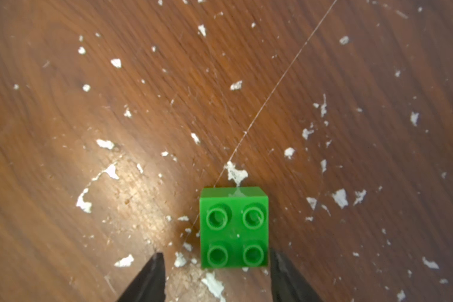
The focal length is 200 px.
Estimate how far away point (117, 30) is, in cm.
10.4
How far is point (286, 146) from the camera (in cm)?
10.8
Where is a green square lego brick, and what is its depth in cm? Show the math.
Pixel: (233, 207)
Opposite edges: (200, 228), (268, 226)
Apparent span = √((268 − 200)² + (228 − 226)²) = 68 px
Physical span ≈ 3.1 cm
Depth = focal length × physical span ÷ apparent span = 200 × 3.1 ÷ 68 = 9.1 cm
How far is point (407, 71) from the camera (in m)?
0.11
